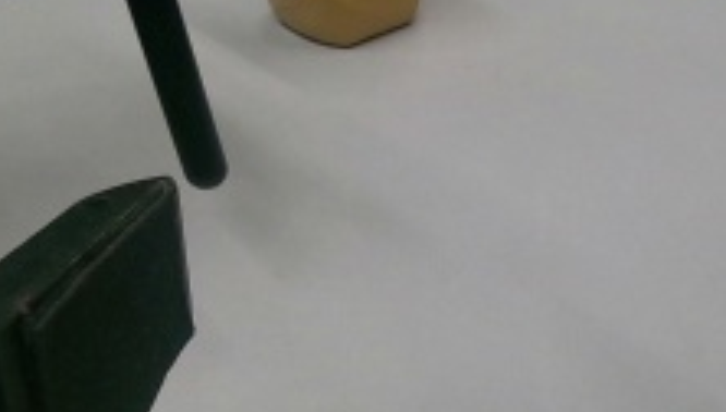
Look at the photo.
Which of these two is further from the camera: the white sheet located at (596, 132), the spot at pixel (701, 410)?

the white sheet located at (596, 132)

How far off is the spot at pixel (681, 99) from whoever took this picture in cm? Roughly is fine. Don't use digits.

twenty-eight centimetres

Checking: how far is the spot at pixel (570, 273) from my camera right now in cm? Roughly is fine. Don't use digits.

twenty-one centimetres

Quick one: the spot at pixel (17, 214) nearer the lens than the spot at pixel (24, 302)? (Y/N)

N

Quick one: depth of the spot at pixel (201, 282) in cm? Roughly is fine. Don't use digits.

twenty-three centimetres

I'd like the distance from the camera to the spot at pixel (380, 315). [cm] Roughly is fine. Don't use digits.

twenty-one centimetres

